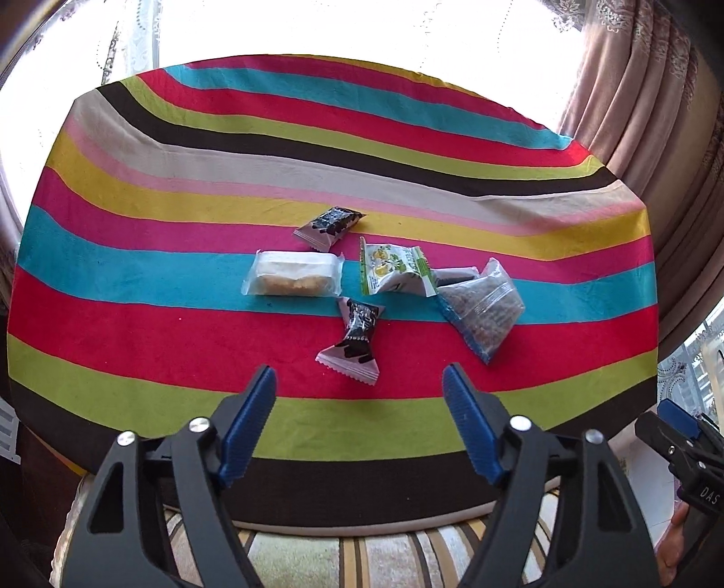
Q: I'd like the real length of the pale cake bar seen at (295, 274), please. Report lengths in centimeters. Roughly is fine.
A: Approximately 8 centimeters.
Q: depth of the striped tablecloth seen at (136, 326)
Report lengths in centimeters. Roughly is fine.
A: Approximately 18 centimeters.
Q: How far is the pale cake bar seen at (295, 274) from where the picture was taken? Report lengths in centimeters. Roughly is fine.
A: Approximately 22 centimeters.
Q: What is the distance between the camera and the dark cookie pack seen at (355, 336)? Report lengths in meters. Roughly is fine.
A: Approximately 0.17 meters.
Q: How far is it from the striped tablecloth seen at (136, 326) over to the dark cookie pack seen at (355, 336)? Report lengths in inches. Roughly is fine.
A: Approximately 7 inches.
